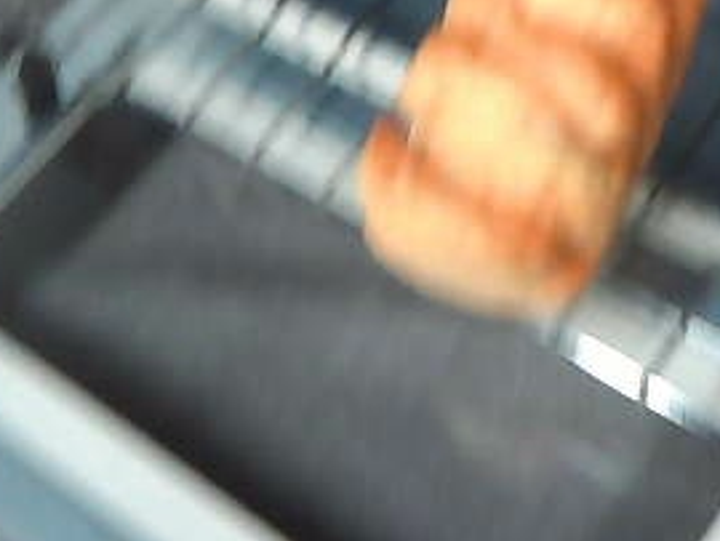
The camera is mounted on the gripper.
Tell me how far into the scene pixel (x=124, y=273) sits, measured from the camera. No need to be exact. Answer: around 40 cm
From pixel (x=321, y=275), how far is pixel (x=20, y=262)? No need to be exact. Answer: around 10 cm
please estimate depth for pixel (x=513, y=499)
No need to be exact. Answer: around 34 cm
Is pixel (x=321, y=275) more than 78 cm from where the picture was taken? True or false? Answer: false
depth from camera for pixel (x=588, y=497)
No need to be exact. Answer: around 33 cm
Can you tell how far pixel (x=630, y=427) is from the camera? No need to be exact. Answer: around 34 cm
